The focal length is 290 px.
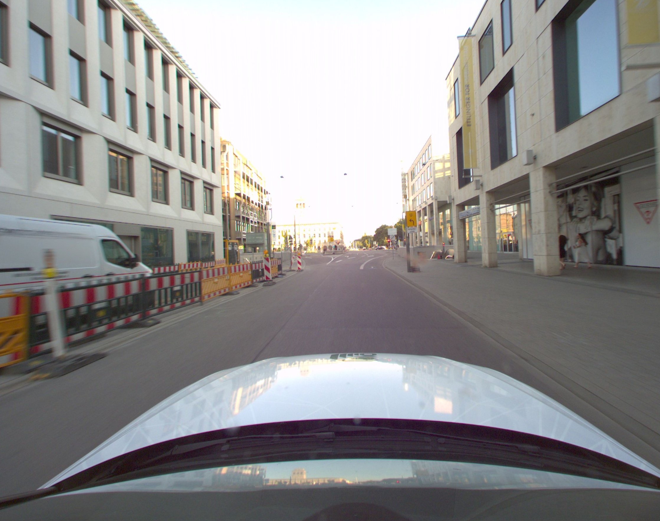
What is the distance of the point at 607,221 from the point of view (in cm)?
1123

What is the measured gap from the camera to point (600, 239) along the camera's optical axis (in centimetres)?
1168

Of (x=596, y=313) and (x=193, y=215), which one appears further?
(x=193, y=215)

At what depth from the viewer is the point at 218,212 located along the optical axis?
2236cm

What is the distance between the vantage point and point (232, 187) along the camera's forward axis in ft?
168

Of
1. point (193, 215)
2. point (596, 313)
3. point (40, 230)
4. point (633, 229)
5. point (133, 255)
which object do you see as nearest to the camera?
point (596, 313)

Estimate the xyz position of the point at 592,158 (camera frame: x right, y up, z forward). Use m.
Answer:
(9.51, 3.61, 9.48)

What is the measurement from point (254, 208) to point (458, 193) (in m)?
46.6

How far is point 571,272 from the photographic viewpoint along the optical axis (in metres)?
10.9

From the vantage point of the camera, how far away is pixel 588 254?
1186cm

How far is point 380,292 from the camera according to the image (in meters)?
9.50

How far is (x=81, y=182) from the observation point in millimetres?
11806

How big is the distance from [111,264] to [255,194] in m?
54.8

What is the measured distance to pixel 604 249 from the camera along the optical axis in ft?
37.9

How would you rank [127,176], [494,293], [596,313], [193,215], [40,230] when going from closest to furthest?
[596,313]
[40,230]
[494,293]
[127,176]
[193,215]

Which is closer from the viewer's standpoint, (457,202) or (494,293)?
(494,293)

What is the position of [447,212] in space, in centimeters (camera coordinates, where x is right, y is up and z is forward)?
(2232, 903, 5227)

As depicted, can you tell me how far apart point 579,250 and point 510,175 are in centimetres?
446

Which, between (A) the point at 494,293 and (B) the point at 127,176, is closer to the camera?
(A) the point at 494,293

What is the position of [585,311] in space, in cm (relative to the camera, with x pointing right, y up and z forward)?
(513, -101, 542)

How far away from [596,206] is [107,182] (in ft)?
70.2

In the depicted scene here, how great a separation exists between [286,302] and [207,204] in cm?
1632

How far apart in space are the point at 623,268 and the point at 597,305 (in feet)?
25.8
